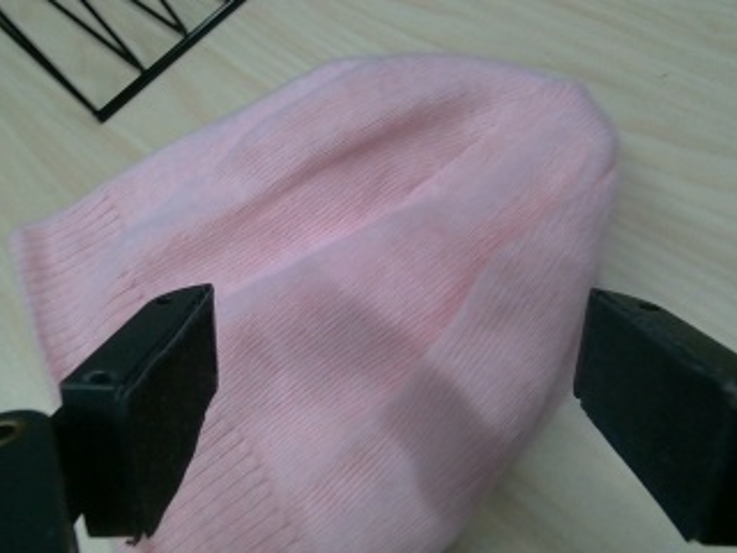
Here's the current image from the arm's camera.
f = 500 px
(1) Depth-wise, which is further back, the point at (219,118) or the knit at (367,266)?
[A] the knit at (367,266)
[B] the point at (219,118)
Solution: B
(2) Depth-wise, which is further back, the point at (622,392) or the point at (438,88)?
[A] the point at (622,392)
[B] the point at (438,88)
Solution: B
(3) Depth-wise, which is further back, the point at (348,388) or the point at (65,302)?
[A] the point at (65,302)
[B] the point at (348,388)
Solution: A
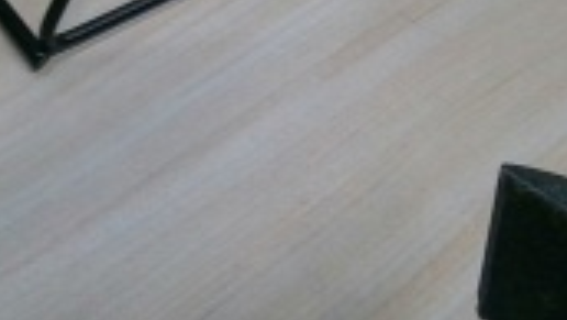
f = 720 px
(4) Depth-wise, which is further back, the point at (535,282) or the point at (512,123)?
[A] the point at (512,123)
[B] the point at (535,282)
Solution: A
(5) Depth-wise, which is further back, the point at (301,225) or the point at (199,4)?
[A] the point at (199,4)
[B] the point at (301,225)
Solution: A
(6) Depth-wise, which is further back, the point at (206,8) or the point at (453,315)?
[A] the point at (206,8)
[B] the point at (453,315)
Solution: A
